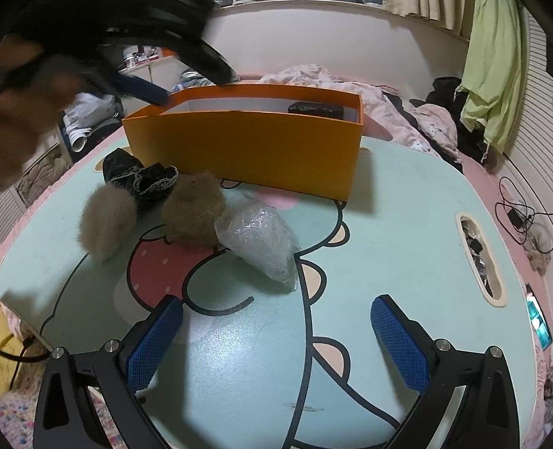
does the mint table at x=405, y=223 sit closer to the lens than the grey fur ball at x=107, y=223 does nope
Along the viewing direction, how far away is the orange box at x=248, y=150? Give it in inches. about 6.5 inches
At what distance from the camera does the surface at x=391, y=258 appear? Give it in inches. about 5.3 inches
Depth to the brown fur ball at x=193, y=208, please. Give it in inches. about 5.1 inches
how far the grey fur ball at x=107, y=223 from the orange box at x=248, y=150
Give it in inches. about 4.6 inches
how far away is the mint table at x=405, y=223 from the brown fur ball at x=193, y=208
Give it in inches. about 6.0 inches
From the viewpoint of this shot, is the surface at x=369, y=369 under 2 inches away? nope
